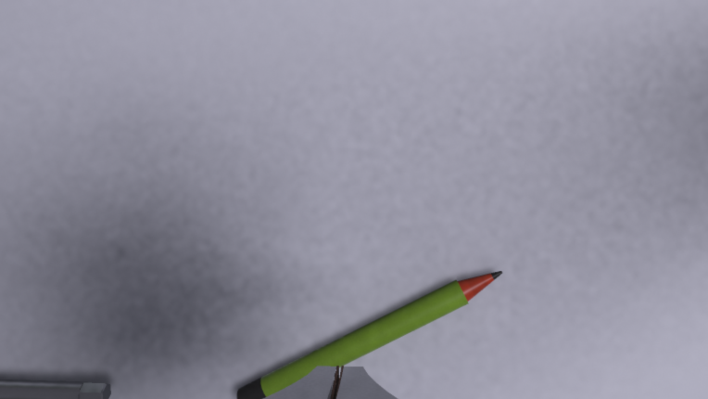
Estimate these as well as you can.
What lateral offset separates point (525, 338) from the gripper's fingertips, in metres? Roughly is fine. Approximately 0.08 metres to the right.
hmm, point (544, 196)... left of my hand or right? Confirmed: right.
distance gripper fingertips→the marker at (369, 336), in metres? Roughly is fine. About 0.09 metres.
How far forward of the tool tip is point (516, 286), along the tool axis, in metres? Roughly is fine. 0.10 metres or so.
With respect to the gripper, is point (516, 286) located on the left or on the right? Right.
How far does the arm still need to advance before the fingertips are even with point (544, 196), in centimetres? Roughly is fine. About 10 centimetres, forward only.
